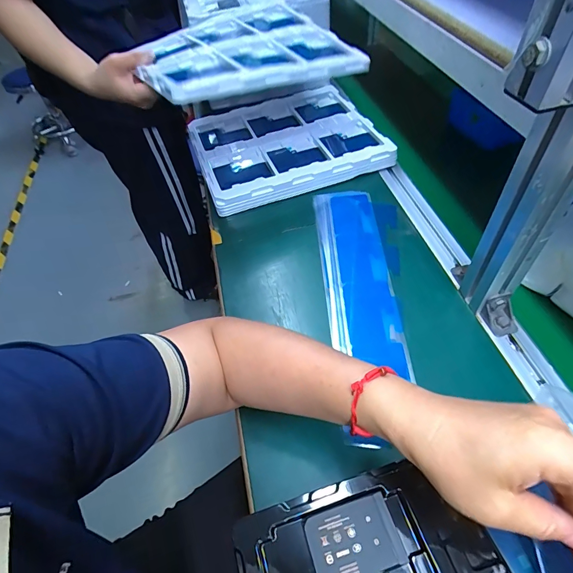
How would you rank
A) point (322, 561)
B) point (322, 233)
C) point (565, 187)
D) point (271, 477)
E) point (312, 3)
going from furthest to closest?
1. point (312, 3)
2. point (322, 233)
3. point (271, 477)
4. point (565, 187)
5. point (322, 561)

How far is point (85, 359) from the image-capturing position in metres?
0.258

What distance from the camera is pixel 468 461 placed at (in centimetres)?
20.0

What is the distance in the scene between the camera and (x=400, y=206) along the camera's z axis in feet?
1.831

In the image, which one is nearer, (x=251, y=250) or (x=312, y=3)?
(x=251, y=250)

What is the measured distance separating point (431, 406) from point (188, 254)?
41.07 inches

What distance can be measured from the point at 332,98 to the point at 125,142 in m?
0.466

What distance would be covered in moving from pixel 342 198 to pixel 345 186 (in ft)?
0.120

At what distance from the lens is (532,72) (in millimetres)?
239

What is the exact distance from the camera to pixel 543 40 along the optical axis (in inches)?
8.84

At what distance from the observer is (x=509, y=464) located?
18.9 centimetres

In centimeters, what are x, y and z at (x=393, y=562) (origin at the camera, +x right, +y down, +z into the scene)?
(7.8, 20.1, 26.6)

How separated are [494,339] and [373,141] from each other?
391mm

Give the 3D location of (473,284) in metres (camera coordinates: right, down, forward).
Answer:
(0.220, -0.002, 0.429)

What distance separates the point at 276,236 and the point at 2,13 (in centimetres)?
58.0

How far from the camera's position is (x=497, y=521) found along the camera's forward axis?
0.649ft

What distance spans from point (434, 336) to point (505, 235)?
0.460 feet

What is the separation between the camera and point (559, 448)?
180 millimetres

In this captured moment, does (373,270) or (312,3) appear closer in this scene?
(373,270)

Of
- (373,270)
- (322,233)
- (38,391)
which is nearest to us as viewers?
(38,391)

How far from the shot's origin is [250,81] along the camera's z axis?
471 millimetres

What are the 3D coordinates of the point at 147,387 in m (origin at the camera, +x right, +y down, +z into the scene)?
(-0.108, 0.078, 0.282)
